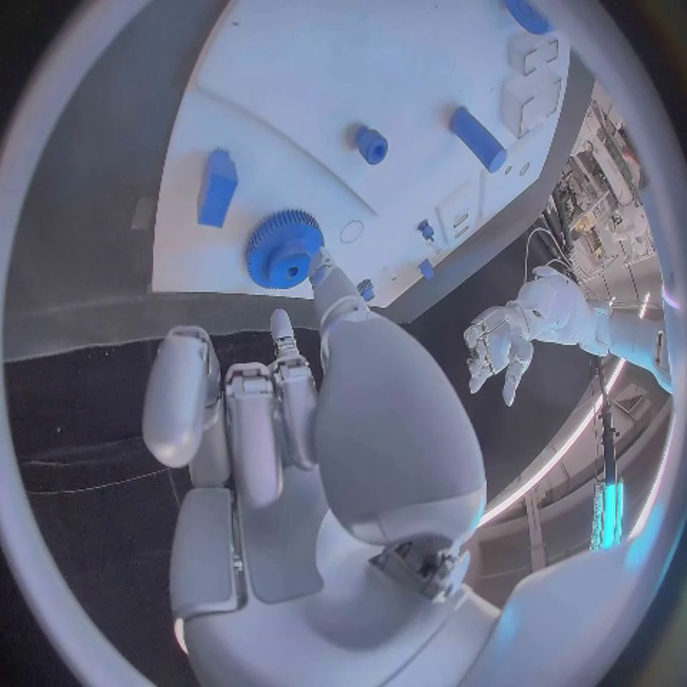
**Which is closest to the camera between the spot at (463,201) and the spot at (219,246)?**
spot at (219,246)

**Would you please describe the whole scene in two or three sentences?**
A pale robotic hand fills the lower part of a round, wide-angle view, reaching towards a white board that holds several blue parts, including a large toothed gear. A second robotic hand is visible on the right. Machinery and bright strips of light can be seen in the background.

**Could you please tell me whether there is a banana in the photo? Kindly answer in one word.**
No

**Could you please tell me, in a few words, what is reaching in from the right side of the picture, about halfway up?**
A white robotic hand

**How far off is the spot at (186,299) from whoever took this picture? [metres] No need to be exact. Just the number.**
0.13

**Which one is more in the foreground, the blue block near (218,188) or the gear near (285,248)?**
blue block

